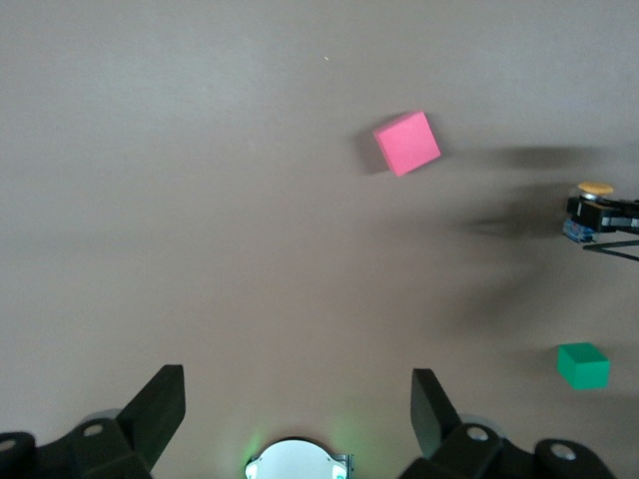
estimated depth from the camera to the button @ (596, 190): 0.510 m.
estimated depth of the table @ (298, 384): 0.668 m.
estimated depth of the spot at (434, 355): 0.644 m.
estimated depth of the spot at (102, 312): 0.631 m.
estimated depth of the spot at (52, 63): 0.510 m.
